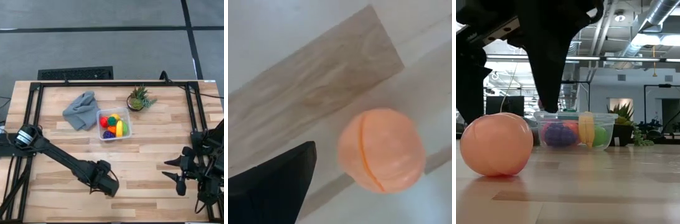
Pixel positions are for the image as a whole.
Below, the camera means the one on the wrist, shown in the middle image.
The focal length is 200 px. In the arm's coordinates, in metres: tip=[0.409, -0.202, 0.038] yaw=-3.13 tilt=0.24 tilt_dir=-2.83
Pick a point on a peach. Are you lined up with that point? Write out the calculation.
Peach: pixel (381, 150)
Spot straight below the gripper: (389, 148)
Error right in the picture ≈ -0.005 m
Error up in the picture ≈ 0.000 m
Picture right, in the arm's axes = (cos(yaw), sin(yaw)) = (cos(-3.13), sin(-3.13)) = (-1.000, -0.012)
Picture up, in the arm's axes = (-sin(yaw), cos(yaw)) = (0.012, -1.000)
Move = error right × picture right + error up × picture up = -0.005 × (-1.000, -0.012) + 0.000 × (0.012, -1.000) = (0.005, 0.000) m
Target = tip + move = (0.409, -0.202) + (0.005, 0.000) = (0.414, -0.202) m
Distance to move = √(0.005² + 0.000²) = 0.005 m
Lined up (within 0.02 m)? 0.005 < 0.02, so yes
